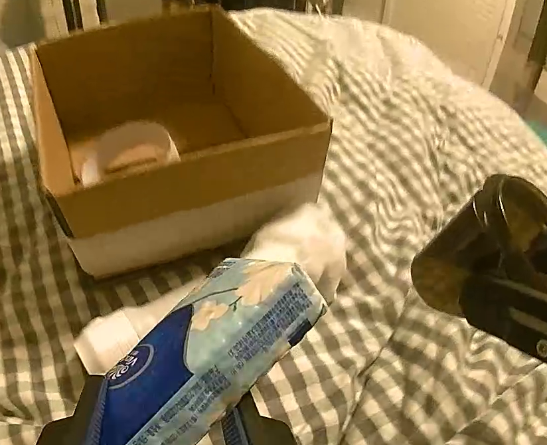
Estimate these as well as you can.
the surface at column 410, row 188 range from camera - 42.4cm
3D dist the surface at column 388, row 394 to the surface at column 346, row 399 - 2.7cm
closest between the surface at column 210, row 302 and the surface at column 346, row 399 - The surface at column 210, row 302
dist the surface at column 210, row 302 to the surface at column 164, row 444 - 4.1cm
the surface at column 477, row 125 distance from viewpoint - 52.9cm
